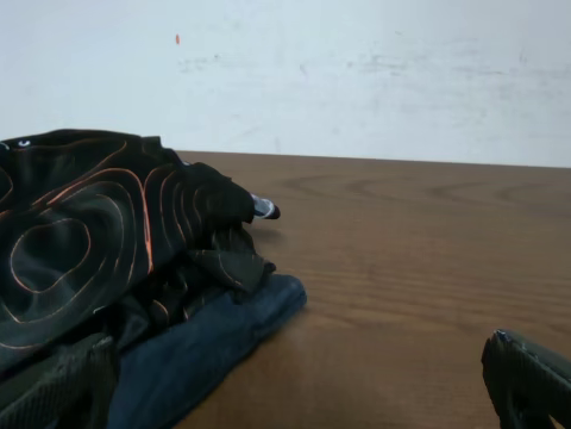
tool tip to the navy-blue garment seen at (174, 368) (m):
0.163
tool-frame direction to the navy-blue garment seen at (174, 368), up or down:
down
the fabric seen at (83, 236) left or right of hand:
left
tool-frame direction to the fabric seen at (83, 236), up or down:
down
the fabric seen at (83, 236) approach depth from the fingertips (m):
0.116
